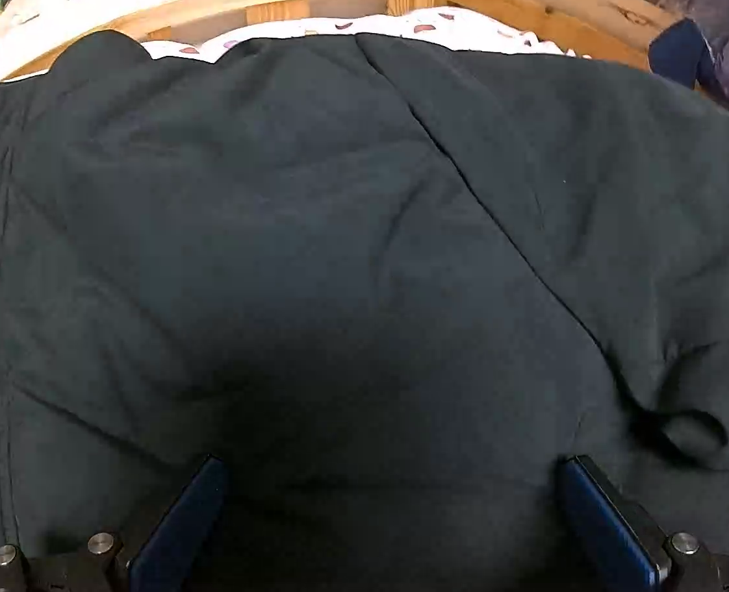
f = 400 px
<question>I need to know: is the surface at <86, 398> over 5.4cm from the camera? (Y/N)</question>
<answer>Y</answer>
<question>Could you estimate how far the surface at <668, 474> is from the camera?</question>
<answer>8.5cm or so.</answer>
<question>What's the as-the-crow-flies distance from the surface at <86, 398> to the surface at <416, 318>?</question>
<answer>Close to 9.7cm.</answer>
